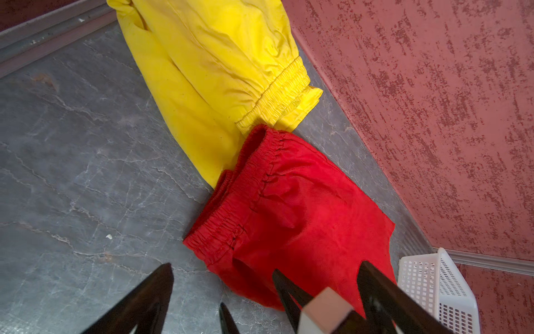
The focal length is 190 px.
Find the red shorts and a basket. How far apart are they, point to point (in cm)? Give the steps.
Red shorts: pixel (288, 216), depth ~ 30.3 cm
Basket: pixel (431, 279), depth ~ 47.1 cm
Difference in the image plane ~ 42.5 cm
Depth difference = 47.1 - 30.3 = 16.8 cm
Straight-line distance = sqrt(difference in the image plane**2 + depth difference**2) = sqrt(42.5**2 + 16.8**2) = 45.7 cm
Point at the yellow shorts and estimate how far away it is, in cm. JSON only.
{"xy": [215, 52], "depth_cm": 27.0}
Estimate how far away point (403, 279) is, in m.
0.53
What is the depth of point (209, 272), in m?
0.26
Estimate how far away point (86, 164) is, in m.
0.20
